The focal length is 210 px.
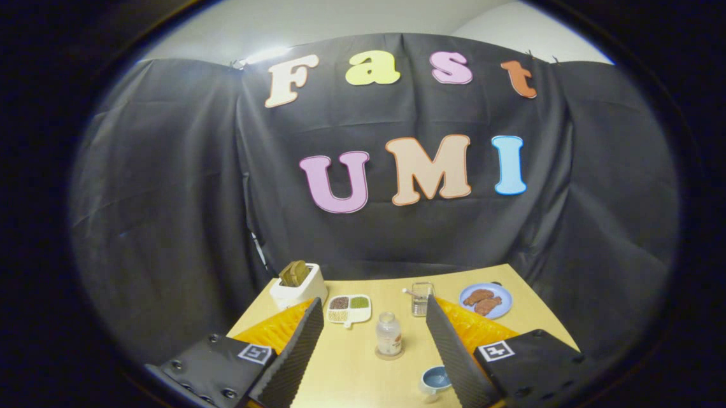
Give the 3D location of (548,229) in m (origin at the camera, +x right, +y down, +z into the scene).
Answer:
(0.946, 0.125, 0.752)

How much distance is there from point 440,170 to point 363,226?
436mm

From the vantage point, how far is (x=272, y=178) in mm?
944

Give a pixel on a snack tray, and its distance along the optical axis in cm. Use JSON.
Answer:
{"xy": [348, 308], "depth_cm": 62.4}

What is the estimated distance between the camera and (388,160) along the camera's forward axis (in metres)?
0.840

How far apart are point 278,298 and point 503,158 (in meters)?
1.087

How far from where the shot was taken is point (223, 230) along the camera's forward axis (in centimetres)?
84.6

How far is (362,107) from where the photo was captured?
80.5 centimetres

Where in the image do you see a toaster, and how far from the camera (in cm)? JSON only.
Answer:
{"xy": [297, 284], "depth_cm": 59.7}

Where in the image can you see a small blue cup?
(437,379)

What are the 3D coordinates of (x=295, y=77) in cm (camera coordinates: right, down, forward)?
(-34.1, -71.3, 80.2)

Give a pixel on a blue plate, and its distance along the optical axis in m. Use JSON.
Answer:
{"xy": [486, 300], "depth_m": 0.539}

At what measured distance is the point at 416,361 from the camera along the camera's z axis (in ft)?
1.228

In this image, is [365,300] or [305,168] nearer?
[365,300]

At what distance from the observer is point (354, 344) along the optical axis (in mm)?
461

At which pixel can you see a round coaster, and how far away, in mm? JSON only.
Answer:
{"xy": [389, 354], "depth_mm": 403}

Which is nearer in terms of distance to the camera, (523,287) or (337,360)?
(337,360)

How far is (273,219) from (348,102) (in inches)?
28.35

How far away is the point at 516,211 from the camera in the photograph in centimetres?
79.7

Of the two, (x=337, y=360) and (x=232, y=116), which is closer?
(x=337, y=360)

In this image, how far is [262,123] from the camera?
873mm

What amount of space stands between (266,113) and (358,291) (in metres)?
1.026
